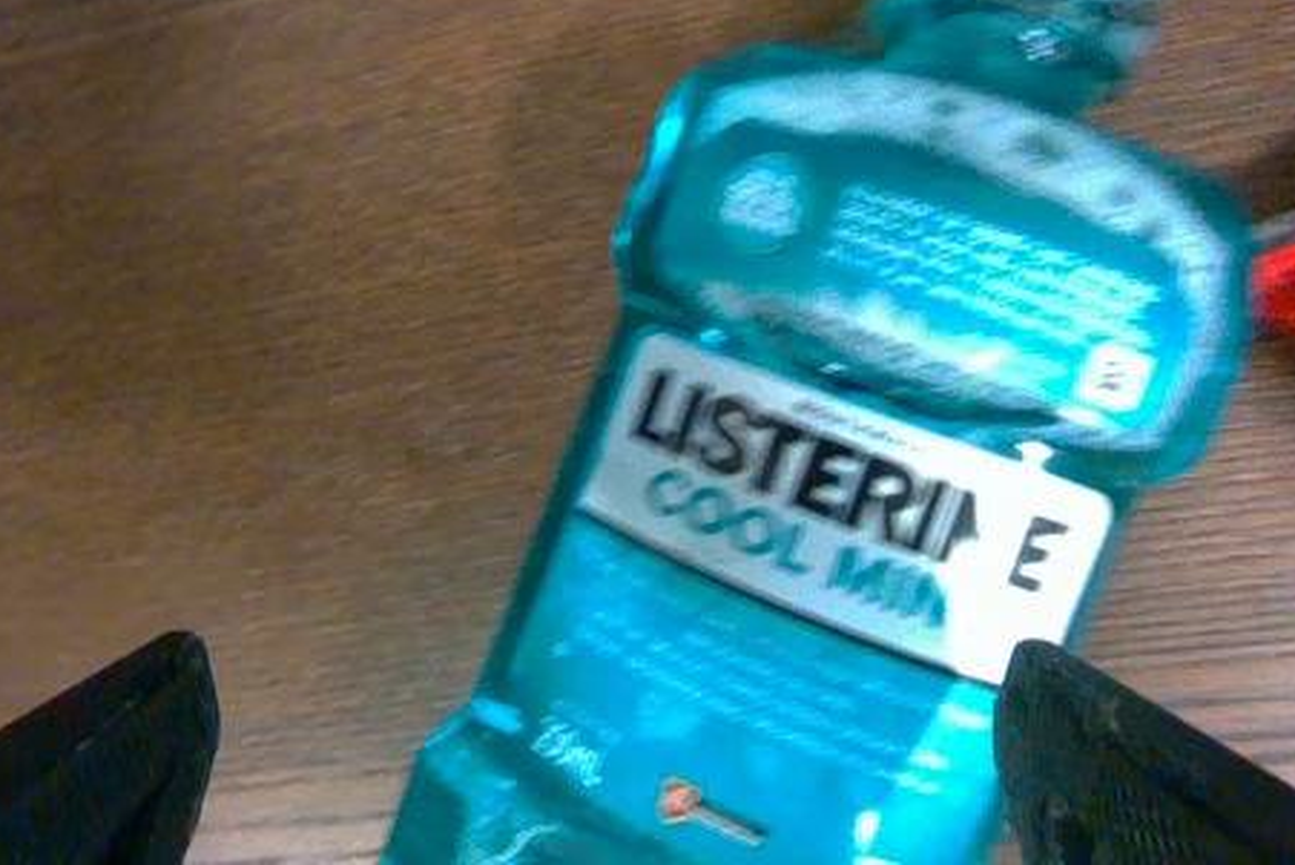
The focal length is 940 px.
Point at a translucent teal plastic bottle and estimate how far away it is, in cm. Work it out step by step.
Pixel: (931, 334)
Opposite edges: (623, 281), (1152, 481)
Apparent size = sqrt((1152 - 623)**2 + (481 - 281)**2) = 566 px
Physical size ~ 6.7 cm
Distance = focal length * physical size / apparent size = 940 * 6.7 / 566 = 11.1 cm
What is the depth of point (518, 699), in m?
0.12
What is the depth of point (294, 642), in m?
0.16
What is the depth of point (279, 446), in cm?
16.4
